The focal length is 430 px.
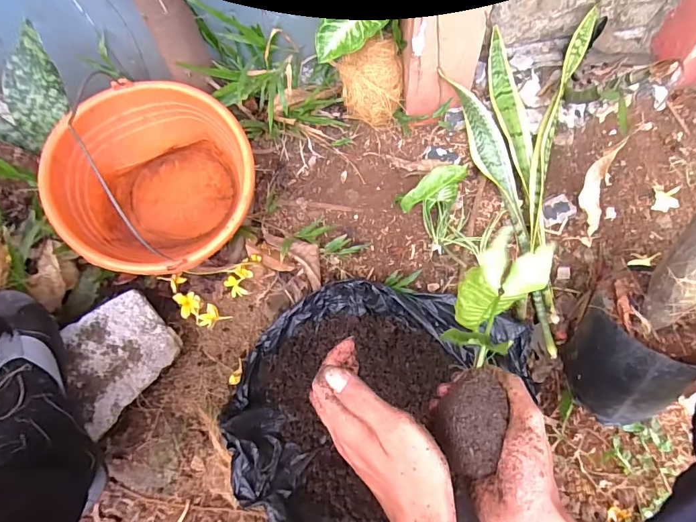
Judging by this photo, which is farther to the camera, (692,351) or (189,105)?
(189,105)

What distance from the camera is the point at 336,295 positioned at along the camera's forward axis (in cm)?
65.4

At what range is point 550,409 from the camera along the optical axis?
0.612 metres

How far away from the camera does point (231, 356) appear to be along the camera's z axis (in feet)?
2.146

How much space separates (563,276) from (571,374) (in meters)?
0.154

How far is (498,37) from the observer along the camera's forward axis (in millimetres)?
711

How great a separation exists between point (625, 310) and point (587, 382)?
116 millimetres

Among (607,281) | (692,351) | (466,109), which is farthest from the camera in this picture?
(466,109)

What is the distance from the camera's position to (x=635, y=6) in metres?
0.698

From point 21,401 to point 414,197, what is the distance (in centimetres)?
54.0

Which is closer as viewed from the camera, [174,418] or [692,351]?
[692,351]

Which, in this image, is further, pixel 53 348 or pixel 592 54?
pixel 592 54

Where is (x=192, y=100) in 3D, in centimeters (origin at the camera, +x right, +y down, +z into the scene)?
(-20.5, -21.6, 59.9)

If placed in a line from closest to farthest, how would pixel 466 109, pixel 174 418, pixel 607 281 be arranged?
pixel 607 281 < pixel 174 418 < pixel 466 109

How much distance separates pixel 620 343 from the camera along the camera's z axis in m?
0.488

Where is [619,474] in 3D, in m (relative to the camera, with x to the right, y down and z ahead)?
(0.386, 0.303, 0.566)

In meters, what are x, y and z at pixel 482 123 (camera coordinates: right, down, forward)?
(0.224, -0.229, 0.687)

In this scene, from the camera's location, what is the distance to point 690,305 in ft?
1.478

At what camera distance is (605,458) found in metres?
0.575

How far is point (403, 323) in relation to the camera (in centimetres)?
62.5

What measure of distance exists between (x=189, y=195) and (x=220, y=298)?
6.61 inches

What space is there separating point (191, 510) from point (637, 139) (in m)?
0.928

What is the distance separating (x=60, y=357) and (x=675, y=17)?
106.2 centimetres
